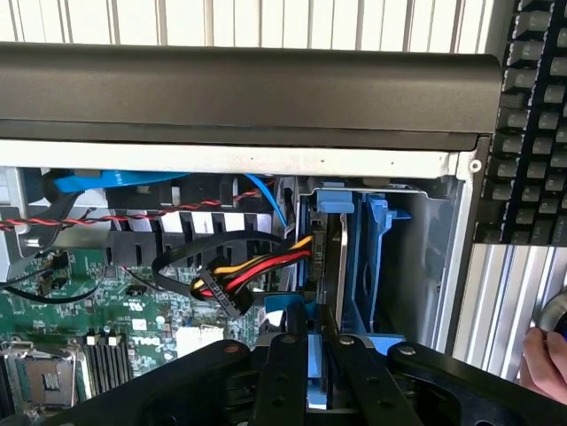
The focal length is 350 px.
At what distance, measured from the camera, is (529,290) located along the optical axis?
0.345 meters

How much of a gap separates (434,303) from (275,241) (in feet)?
0.315

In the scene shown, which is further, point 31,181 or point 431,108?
point 31,181

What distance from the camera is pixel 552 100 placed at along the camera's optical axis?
0.852ft

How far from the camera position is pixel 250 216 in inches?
8.73

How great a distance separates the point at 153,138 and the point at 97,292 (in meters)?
0.248

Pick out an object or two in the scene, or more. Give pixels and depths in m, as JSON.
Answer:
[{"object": "black keyboard", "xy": [531, 114], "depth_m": 0.268}, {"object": "open computer case", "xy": [266, 98], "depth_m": 0.134}, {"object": "black slotted fan shroud", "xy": [151, 231], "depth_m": 0.231}, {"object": "black plug", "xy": [219, 289], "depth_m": 0.129}, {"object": "blue-framed disk", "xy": [326, 294], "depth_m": 0.176}, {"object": "green motherboard", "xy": [71, 311], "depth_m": 0.333}]

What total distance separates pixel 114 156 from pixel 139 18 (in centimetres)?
20.7

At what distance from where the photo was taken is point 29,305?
333 millimetres

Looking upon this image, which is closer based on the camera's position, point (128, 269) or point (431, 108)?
point (431, 108)

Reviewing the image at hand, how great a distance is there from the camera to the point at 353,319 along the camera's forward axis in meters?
0.199

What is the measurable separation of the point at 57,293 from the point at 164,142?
27.0 centimetres

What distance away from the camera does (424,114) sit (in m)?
0.134

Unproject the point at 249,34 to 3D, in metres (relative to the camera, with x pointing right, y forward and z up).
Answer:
(-0.028, 0.289, 0.152)

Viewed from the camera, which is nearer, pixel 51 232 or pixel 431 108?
pixel 431 108

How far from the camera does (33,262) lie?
1.049 feet

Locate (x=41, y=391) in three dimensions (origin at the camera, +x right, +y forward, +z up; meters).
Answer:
(-0.251, 0.357, -0.181)

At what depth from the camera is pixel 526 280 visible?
0.342 m
